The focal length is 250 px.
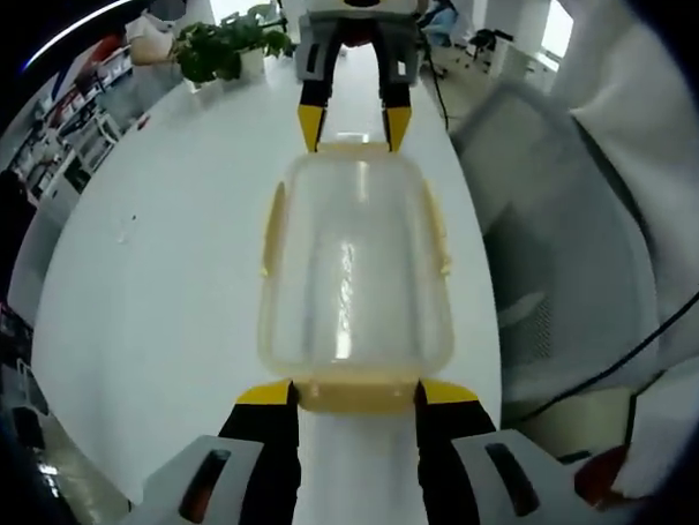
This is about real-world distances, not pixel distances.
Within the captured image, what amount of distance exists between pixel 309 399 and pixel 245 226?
258mm

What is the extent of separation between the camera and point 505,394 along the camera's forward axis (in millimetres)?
204

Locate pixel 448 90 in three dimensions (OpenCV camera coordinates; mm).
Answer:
(1076, -1914, 2057)

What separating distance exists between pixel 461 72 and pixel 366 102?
11.450 ft

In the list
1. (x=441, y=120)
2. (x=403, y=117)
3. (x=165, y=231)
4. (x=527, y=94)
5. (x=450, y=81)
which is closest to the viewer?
(x=403, y=117)

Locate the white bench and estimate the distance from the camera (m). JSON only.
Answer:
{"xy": [164, 301], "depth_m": 0.262}

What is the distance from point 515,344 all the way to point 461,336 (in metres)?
0.073

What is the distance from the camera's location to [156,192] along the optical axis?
367 millimetres

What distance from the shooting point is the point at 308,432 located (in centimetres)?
19.5

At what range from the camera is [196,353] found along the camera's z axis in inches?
9.10

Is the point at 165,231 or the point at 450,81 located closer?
the point at 165,231

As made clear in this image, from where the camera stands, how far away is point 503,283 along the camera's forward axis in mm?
266

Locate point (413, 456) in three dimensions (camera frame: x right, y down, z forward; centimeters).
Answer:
(6.2, 18.9, 17.8)

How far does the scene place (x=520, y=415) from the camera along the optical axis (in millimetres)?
189

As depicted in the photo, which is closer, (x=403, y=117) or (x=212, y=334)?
(x=403, y=117)

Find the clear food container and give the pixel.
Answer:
(355, 267)

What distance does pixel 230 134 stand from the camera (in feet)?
1.393

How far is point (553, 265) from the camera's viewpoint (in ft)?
0.664

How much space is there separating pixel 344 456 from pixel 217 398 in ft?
0.483
